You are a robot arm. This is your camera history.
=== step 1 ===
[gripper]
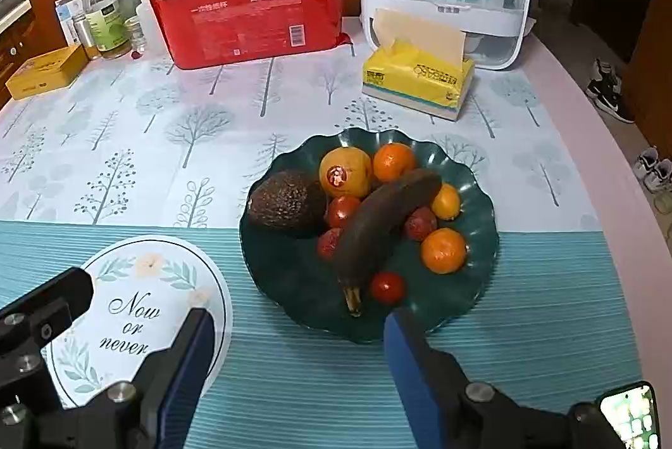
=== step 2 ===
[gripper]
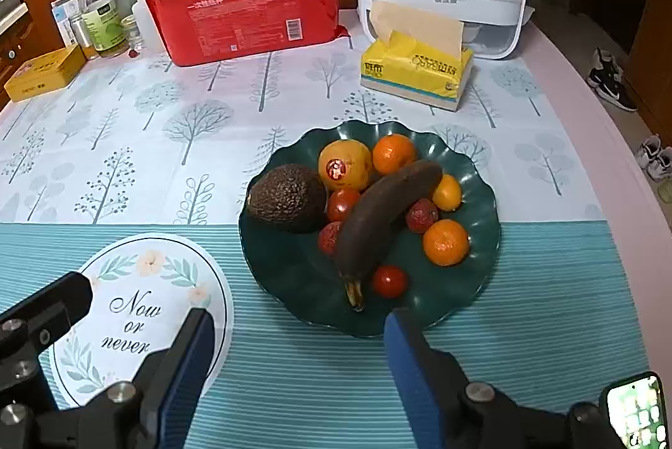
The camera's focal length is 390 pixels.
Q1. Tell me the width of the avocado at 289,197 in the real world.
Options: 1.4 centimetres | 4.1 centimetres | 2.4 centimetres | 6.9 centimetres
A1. 6.9 centimetres

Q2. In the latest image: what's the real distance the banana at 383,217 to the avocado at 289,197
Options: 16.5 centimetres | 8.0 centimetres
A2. 8.0 centimetres

